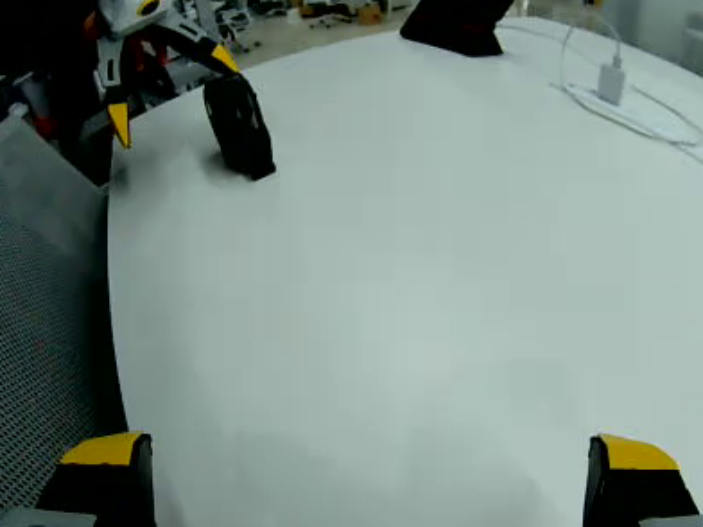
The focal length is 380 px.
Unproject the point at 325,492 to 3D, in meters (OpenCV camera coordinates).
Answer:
(-0.013, 0.103, 0.149)

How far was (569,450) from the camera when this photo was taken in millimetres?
143

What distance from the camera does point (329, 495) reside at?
0.147m

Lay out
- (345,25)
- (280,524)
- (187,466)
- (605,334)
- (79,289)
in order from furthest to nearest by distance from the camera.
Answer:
(345,25) → (79,289) → (605,334) → (187,466) → (280,524)

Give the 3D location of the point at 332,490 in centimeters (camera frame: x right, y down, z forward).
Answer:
(-1.0, 10.2, 14.9)

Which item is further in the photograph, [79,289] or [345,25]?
[345,25]

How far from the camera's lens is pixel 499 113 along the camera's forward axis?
38.0cm

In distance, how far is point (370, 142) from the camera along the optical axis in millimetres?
354

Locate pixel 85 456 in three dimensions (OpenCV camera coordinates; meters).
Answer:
(-0.078, 0.056, 0.080)

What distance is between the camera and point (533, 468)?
0.142 meters

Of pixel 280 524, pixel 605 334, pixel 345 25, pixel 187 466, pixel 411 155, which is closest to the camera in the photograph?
pixel 280 524

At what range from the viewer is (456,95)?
0.422 meters

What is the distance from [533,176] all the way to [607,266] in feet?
0.359

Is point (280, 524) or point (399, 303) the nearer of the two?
point (280, 524)

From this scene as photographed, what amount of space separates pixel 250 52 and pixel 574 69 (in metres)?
3.338

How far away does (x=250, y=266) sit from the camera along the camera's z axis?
0.255 metres

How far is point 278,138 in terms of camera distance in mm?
382

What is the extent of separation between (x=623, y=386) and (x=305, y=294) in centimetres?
19.3

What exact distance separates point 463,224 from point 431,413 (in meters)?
0.139

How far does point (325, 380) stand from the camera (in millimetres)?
190

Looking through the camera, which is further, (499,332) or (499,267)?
(499,267)

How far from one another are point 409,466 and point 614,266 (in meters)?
0.188

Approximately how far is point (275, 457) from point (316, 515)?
3.5 centimetres
